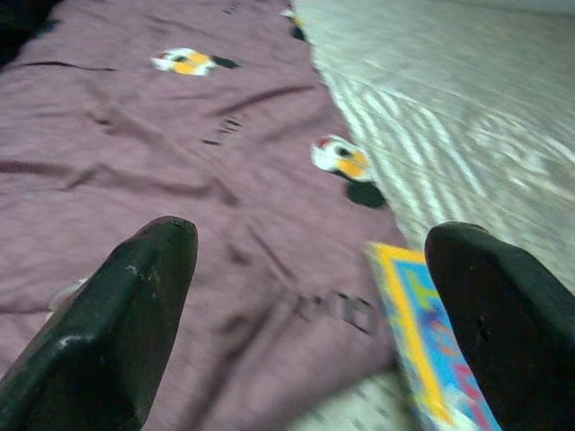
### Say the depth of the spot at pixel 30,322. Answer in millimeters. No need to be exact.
243mm.

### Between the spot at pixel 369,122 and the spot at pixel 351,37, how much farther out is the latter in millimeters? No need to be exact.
280mm.

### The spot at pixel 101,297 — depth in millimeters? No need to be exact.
61mm.

